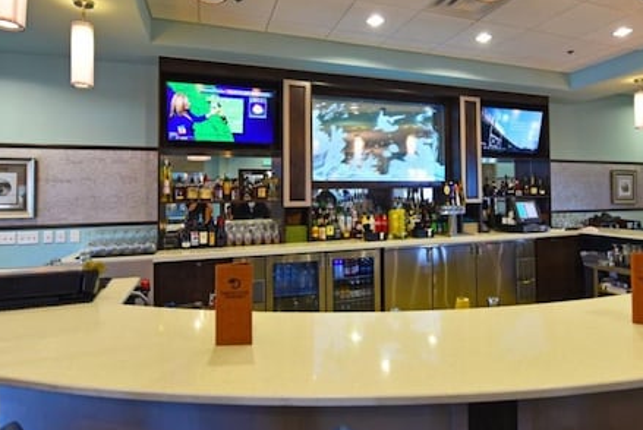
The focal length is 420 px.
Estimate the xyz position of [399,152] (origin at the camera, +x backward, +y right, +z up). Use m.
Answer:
(-4.71, 0.90, 0.72)

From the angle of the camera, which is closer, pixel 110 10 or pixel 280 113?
pixel 110 10

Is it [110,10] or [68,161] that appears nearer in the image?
[110,10]

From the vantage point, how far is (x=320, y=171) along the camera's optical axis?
442 centimetres

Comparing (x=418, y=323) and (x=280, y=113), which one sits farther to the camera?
(x=280, y=113)

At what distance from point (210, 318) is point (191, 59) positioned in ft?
9.62

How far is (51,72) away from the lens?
13.2ft

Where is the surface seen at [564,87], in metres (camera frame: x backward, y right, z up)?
(-4.86, 3.07, 1.61)

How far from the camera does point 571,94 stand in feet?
16.6

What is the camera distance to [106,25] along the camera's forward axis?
324cm

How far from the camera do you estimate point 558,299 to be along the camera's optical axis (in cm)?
487

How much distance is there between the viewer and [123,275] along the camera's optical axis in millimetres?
3641

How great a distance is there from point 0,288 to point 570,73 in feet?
18.8

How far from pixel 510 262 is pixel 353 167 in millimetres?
2103

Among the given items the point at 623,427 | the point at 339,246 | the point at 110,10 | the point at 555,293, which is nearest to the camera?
the point at 623,427

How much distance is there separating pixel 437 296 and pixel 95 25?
3.79 meters

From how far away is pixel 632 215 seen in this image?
5.94m

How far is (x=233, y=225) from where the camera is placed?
4.26 m

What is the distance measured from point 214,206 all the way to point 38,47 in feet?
6.40

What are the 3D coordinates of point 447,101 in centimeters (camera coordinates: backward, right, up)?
(-489, 154, 138)

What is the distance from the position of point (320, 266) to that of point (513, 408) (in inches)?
115

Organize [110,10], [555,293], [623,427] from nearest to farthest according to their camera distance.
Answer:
[623,427]
[110,10]
[555,293]

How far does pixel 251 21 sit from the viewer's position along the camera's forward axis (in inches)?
140
